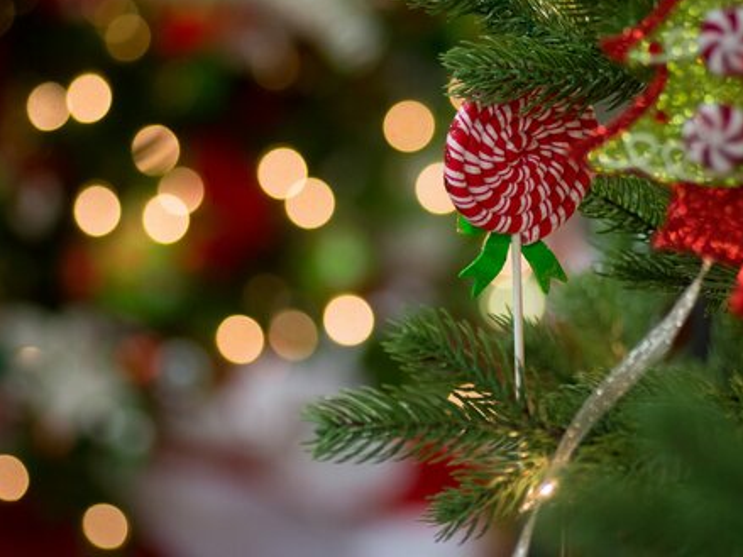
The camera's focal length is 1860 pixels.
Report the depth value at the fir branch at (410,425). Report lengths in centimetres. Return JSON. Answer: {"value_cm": 79.6}
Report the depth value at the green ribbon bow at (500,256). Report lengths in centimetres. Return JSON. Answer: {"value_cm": 84.8}
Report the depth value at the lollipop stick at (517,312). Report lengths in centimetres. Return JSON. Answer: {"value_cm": 82.4}
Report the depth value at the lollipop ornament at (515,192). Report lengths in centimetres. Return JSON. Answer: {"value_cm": 81.9}
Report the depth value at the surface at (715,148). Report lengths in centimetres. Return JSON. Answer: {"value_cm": 71.4}
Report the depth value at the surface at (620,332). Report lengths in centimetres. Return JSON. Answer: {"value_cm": 98.9}
